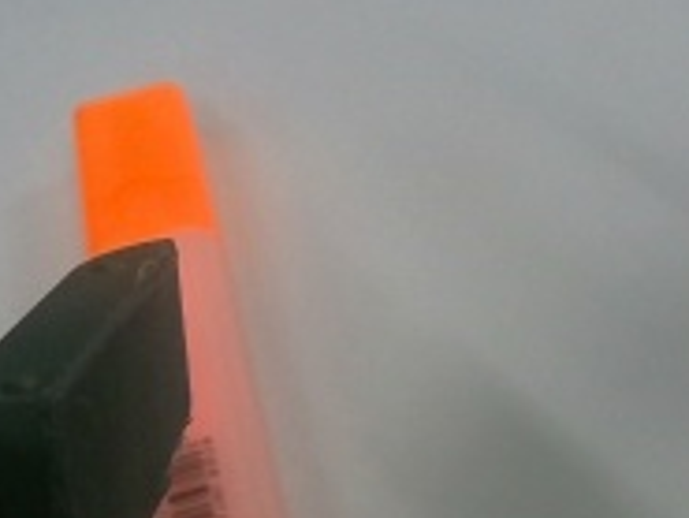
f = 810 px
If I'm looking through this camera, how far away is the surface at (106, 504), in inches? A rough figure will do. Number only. 3
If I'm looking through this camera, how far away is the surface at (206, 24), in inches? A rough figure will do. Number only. 8
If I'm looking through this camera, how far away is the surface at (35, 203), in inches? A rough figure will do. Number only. 7
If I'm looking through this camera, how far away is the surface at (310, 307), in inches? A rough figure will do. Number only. 6
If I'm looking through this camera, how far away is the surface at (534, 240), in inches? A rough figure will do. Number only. 6
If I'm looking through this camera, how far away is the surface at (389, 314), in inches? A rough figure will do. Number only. 6
